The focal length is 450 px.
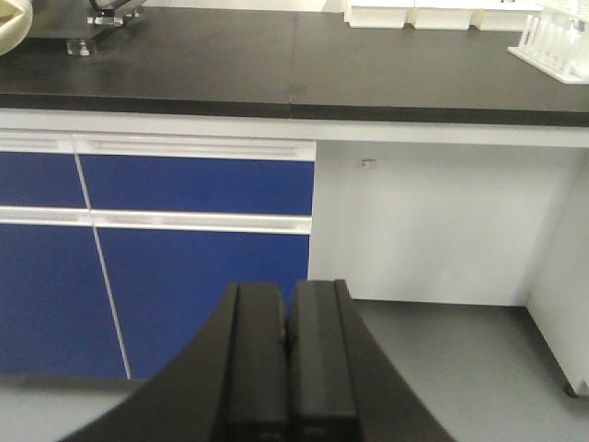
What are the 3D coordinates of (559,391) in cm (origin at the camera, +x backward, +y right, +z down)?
(-112.1, 66.7, 46.5)

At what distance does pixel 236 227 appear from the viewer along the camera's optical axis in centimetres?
79.5

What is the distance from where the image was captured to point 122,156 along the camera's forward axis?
732 mm

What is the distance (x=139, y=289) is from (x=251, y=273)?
0.222 metres

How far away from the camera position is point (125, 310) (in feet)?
2.982

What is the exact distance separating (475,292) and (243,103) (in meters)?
0.967

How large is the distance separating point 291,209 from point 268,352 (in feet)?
2.242

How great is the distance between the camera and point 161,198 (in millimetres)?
771

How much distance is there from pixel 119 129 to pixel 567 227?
1062 mm

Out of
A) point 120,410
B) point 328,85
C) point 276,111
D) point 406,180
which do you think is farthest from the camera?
point 406,180

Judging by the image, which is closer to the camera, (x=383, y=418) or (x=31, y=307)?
(x=383, y=418)

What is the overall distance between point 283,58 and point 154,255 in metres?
0.445

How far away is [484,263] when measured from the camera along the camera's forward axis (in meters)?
1.262

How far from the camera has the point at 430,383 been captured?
3.726 feet

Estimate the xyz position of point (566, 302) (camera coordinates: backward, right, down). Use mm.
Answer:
(-1124, 685, 247)

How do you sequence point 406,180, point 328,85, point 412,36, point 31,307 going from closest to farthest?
point 328,85
point 31,307
point 412,36
point 406,180

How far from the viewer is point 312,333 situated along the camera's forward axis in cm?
9.1

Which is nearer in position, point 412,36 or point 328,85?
point 328,85

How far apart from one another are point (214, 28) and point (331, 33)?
0.890 feet

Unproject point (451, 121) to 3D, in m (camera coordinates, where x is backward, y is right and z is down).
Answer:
(-0.681, 0.246, -0.118)

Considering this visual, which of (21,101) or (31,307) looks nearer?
(21,101)

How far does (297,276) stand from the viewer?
849 mm

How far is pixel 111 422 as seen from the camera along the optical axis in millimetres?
65
